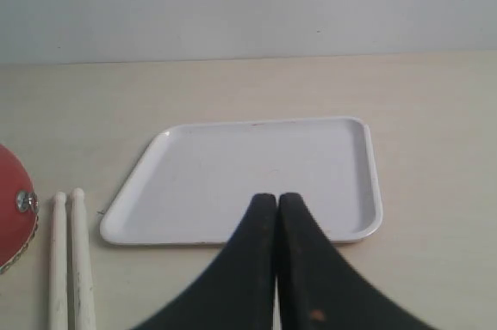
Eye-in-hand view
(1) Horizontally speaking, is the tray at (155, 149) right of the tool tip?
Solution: no
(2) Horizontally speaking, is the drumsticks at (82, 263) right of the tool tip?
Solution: no
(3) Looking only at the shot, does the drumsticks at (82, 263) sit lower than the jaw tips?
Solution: yes
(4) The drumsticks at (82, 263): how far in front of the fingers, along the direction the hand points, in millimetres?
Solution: 207 millimetres
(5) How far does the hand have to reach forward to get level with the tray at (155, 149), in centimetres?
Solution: 36.0 centimetres
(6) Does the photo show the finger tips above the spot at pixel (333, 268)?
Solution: yes
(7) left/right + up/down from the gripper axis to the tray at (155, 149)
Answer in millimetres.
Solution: left 139 millimetres and down 153 millimetres
